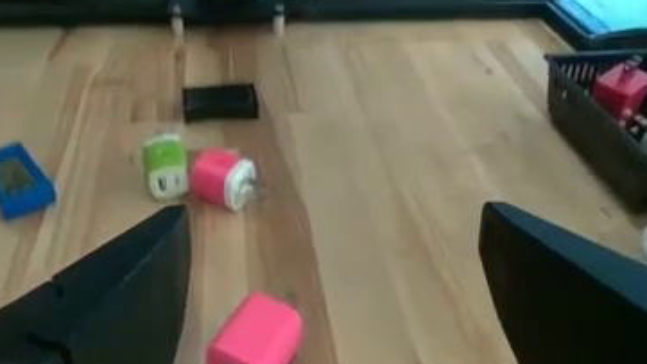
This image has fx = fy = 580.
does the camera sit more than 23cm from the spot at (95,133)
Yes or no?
Yes

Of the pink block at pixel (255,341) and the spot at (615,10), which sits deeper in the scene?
The spot at (615,10), I'd say.

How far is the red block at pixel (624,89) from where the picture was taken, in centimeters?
Depth: 44.6cm.

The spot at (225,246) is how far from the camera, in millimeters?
Roughly 368mm.

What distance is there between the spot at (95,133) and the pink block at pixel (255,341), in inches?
That's roughly 9.8in.

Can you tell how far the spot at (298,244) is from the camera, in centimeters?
Its depth is about 37.5cm.

